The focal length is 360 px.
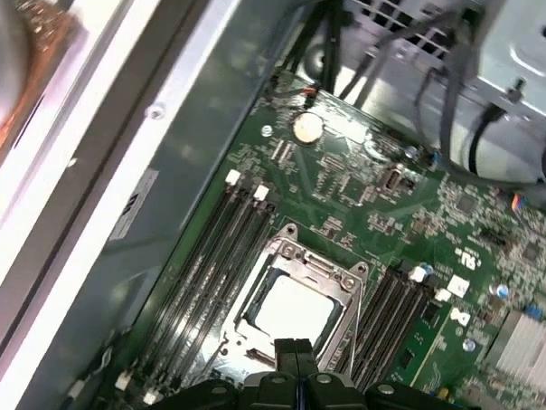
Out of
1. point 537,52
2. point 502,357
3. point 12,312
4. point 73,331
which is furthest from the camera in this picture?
point 502,357

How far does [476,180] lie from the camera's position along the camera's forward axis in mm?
242

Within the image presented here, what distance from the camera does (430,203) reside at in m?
0.249

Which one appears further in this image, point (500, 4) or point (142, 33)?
point (500, 4)

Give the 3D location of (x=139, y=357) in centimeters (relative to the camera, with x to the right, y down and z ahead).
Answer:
(-8.9, 10.2, 23.7)

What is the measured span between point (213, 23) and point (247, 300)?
0.181 meters

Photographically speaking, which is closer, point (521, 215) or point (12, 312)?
point (12, 312)

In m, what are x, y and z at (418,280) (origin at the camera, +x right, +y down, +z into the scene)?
(0.093, 0.048, 0.229)

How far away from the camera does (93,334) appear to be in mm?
176

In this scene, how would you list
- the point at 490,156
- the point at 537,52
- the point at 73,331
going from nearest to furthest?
the point at 73,331, the point at 537,52, the point at 490,156

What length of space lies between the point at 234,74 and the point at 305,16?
0.121 meters

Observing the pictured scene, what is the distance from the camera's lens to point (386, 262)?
24.6 centimetres

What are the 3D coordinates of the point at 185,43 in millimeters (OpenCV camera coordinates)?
(-23, -43, 95)

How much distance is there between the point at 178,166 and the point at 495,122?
0.768 feet

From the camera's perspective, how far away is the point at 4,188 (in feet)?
0.855

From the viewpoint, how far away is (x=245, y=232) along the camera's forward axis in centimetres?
24.1

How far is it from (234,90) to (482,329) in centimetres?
23.0

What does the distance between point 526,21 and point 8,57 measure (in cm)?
30.7

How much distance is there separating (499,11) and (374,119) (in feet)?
0.305

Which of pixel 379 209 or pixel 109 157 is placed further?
pixel 379 209

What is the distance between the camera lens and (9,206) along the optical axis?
0.261 meters

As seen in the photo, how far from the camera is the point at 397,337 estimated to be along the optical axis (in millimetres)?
240

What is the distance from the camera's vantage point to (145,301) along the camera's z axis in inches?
9.52
